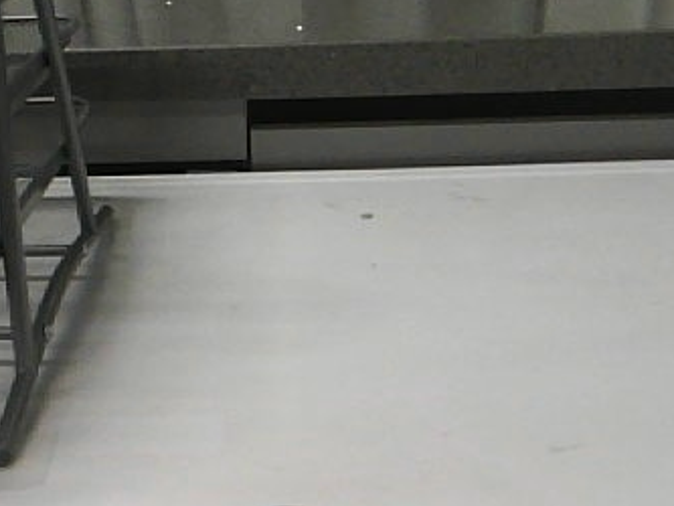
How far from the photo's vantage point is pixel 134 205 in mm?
691

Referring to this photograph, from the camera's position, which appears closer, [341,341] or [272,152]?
[341,341]

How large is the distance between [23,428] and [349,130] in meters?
0.381

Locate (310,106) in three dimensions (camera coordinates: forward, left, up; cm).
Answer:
(75.3, 2.0, 10.9)

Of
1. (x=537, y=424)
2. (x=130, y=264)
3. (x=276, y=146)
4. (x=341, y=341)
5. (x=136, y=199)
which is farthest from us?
(x=276, y=146)

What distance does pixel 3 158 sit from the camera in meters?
0.449

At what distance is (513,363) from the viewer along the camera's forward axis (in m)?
0.502

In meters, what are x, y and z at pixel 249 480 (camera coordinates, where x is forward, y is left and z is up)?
(0.414, 0.037, -0.096)

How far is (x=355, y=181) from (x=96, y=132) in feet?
0.646

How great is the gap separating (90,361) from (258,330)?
91 mm

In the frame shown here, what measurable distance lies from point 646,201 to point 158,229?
32.5cm

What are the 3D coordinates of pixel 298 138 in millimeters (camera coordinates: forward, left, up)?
(754, 29, 85)

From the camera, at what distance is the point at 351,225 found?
0.662 meters

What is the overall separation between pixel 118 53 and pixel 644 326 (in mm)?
406

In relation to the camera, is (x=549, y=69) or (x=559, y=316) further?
(x=549, y=69)

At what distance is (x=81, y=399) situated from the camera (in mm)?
469

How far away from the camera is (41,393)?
0.474m

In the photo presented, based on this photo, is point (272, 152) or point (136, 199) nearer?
point (136, 199)

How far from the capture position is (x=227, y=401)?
46.9 centimetres

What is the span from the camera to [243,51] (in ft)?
2.354

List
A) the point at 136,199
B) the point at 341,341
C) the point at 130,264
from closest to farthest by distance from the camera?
1. the point at 341,341
2. the point at 130,264
3. the point at 136,199

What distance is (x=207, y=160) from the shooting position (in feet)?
2.471

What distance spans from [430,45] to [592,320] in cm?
26.3
